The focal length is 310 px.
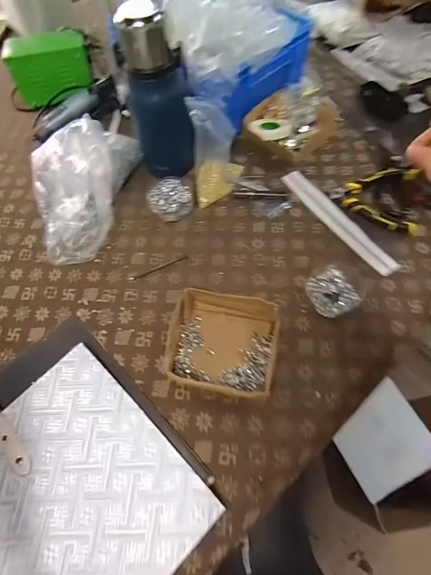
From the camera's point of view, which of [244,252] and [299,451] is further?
[244,252]

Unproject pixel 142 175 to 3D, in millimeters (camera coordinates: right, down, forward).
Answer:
(-138, -213, 595)

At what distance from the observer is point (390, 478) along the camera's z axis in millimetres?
669

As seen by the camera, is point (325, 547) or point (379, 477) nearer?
point (379, 477)

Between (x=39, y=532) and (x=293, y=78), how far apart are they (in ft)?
2.753

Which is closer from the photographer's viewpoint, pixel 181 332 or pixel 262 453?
pixel 262 453

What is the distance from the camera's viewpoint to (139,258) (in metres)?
0.513

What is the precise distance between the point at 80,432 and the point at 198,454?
0.147m

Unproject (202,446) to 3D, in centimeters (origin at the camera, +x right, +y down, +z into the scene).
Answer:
(-1.6, 19.3, 38.1)

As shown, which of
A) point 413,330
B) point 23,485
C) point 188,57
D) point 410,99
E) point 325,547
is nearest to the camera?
point 23,485

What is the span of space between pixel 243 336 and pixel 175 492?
0.663 ft

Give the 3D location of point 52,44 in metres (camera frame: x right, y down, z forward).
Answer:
(-0.323, -0.482, 0.620)

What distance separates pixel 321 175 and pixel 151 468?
54.3 cm

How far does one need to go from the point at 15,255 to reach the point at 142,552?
466 millimetres

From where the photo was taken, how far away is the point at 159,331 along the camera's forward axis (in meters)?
0.454

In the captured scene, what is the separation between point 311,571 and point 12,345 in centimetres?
53.5

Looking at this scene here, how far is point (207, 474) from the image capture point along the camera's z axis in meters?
0.364

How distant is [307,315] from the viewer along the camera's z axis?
448mm

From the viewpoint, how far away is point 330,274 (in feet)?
1.522

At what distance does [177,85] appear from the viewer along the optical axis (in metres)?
0.487

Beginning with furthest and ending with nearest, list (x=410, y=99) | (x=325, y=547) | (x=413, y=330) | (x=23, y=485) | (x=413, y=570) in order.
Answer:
(x=325, y=547) > (x=413, y=570) > (x=410, y=99) > (x=413, y=330) > (x=23, y=485)

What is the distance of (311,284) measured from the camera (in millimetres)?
456

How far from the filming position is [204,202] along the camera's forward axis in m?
0.555
